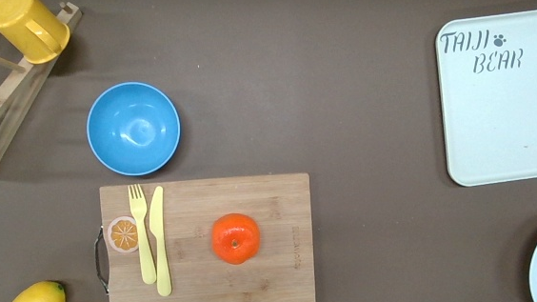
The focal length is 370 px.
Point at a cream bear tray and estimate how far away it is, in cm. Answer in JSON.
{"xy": [494, 124], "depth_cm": 59.5}
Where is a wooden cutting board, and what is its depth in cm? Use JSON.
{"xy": [266, 295], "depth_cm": 58.8}
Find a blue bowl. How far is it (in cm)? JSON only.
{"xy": [133, 128], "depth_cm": 57.1}
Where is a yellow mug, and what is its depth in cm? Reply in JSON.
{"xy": [27, 25], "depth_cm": 46.6}
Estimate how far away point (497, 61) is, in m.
0.591
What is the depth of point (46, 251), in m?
0.592
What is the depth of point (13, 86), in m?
0.519
